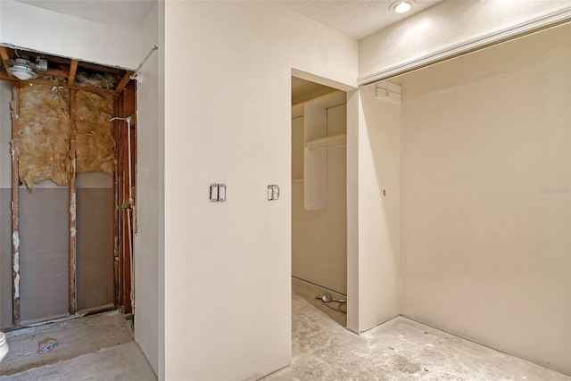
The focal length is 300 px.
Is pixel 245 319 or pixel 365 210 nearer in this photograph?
pixel 245 319

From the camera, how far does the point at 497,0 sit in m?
1.95

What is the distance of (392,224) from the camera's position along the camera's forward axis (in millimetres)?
3160

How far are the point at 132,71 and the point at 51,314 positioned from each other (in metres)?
2.56

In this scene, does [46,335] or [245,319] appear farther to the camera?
[46,335]

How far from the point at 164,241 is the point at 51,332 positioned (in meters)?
2.12

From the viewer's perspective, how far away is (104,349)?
99.1 inches

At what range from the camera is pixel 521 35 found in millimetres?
1862

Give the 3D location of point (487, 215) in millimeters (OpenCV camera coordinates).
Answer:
(1763, 218, 2619)

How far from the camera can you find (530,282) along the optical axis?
2.36 m

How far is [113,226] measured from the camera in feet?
11.1

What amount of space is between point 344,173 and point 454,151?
4.29ft

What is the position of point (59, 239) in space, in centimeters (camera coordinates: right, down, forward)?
(-233, 51, 310)

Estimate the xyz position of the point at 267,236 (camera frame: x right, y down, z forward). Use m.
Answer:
(-0.13, 0.33, 2.21)

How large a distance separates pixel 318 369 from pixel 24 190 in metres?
3.19

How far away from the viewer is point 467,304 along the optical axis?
2.72 meters

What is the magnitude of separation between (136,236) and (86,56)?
1.48 meters

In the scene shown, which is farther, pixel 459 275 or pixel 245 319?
pixel 459 275

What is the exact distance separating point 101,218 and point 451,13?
12.5 feet

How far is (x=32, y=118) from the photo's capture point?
9.69ft

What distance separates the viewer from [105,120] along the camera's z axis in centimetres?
335
